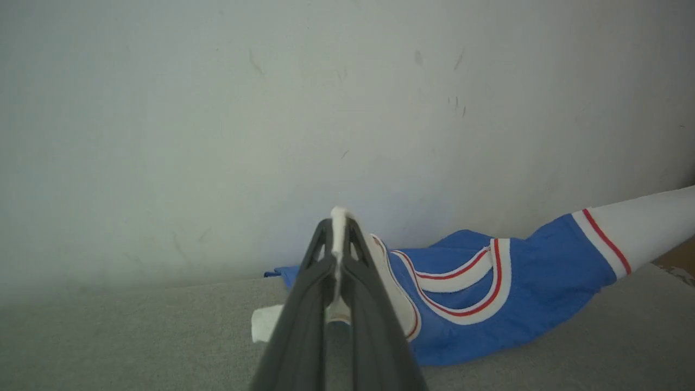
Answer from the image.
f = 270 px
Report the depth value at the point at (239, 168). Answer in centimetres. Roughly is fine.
Approximately 36 cm.

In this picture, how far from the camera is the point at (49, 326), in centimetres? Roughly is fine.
Approximately 23 cm.

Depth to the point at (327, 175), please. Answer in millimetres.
Approximately 400 mm.

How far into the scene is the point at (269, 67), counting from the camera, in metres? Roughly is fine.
Approximately 0.31 m.

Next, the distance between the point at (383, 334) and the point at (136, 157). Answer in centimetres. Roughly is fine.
Approximately 37 cm.

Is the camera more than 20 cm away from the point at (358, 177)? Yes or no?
Yes.

